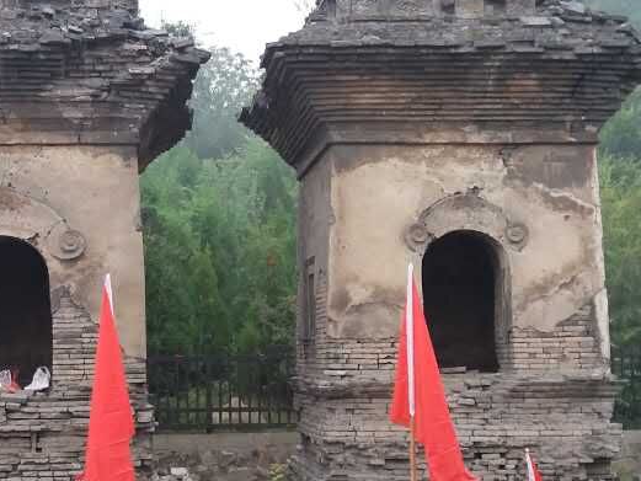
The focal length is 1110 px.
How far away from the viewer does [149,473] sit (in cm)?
1029

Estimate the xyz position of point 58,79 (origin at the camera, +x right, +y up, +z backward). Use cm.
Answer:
(-245, 151, -1026)

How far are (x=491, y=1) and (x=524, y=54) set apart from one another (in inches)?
30.4

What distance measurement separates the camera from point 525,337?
1113cm

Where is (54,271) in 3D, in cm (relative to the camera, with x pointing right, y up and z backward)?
(-251, -29, -1029)

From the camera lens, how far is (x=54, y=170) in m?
10.4

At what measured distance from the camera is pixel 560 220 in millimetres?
11330

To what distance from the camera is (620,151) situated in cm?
3221

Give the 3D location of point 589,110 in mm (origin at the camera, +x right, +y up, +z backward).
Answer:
(2668, 1295, -11366)

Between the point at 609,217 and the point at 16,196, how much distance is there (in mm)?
11986

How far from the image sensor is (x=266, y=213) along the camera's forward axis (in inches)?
880

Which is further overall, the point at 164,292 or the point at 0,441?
the point at 164,292

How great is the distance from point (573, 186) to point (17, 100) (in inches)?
218

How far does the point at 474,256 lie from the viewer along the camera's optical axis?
1357 cm

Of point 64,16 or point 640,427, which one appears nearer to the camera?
point 64,16

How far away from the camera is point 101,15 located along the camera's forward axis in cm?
1052

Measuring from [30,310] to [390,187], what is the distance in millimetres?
5099

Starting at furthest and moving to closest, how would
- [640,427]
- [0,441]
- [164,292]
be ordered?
[164,292] → [640,427] → [0,441]

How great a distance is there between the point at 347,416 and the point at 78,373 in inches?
104

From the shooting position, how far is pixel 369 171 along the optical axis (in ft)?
36.3

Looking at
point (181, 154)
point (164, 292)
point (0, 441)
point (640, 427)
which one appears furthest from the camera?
point (181, 154)

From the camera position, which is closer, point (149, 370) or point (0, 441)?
point (0, 441)

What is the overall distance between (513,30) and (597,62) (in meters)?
0.86
